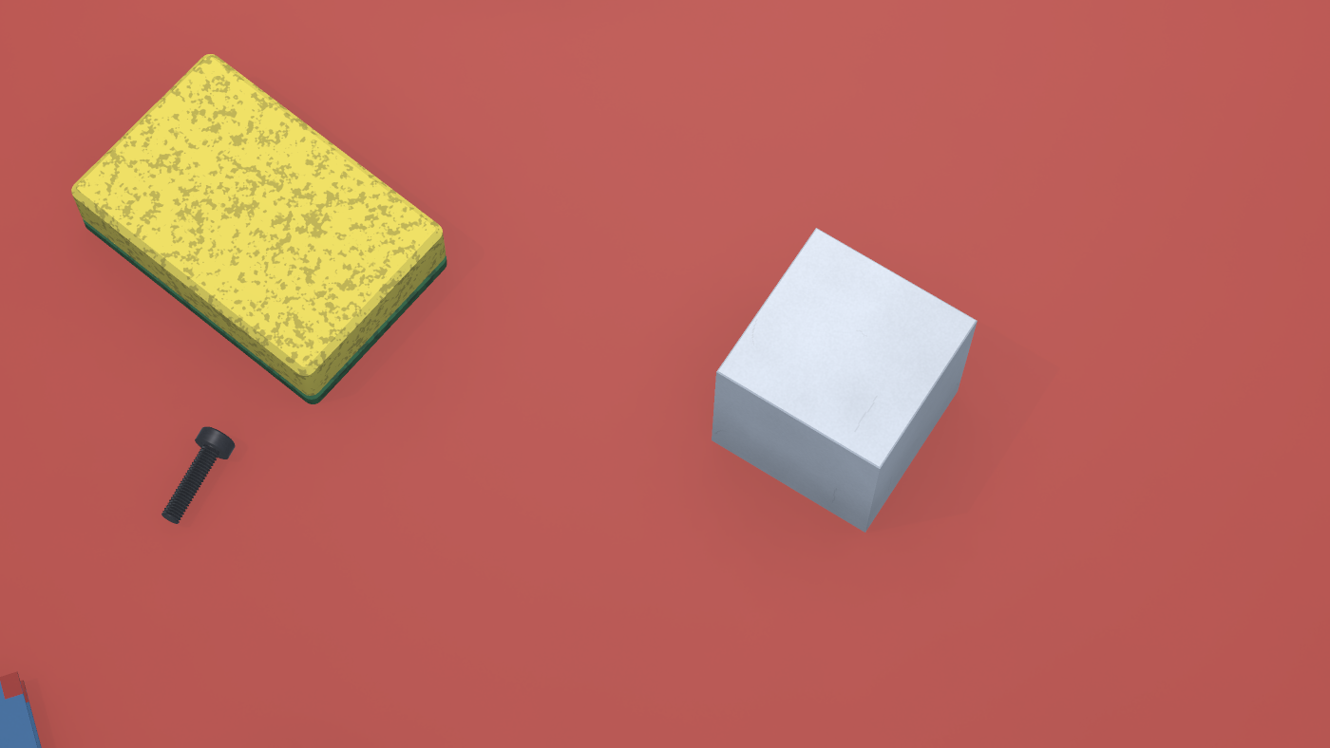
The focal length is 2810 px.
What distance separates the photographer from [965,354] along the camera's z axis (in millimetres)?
825

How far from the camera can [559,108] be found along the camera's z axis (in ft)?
2.930

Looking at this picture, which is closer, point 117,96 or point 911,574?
point 911,574

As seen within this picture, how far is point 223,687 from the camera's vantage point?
2.685ft

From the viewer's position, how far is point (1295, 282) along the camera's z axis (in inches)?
34.34

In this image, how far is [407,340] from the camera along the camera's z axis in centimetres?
86.2

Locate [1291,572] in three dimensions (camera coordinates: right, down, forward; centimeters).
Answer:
(18.6, 5.9, 83.5)

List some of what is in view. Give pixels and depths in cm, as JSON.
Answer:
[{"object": "sponge", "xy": [261, 227], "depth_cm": 84.8}, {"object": "block", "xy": [840, 379], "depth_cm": 79.9}]

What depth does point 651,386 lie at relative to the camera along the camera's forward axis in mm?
856

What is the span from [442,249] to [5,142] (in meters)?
0.147

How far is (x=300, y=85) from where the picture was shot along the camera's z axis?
2.937 feet

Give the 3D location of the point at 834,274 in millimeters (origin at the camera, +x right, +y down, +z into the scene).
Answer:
(49, -29, 812)

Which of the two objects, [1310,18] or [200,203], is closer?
[200,203]

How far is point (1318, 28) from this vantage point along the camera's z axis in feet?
2.976

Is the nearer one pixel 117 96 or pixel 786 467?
pixel 786 467

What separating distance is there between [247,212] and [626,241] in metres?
0.117

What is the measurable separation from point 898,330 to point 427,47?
195 millimetres

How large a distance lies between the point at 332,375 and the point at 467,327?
1.78 inches
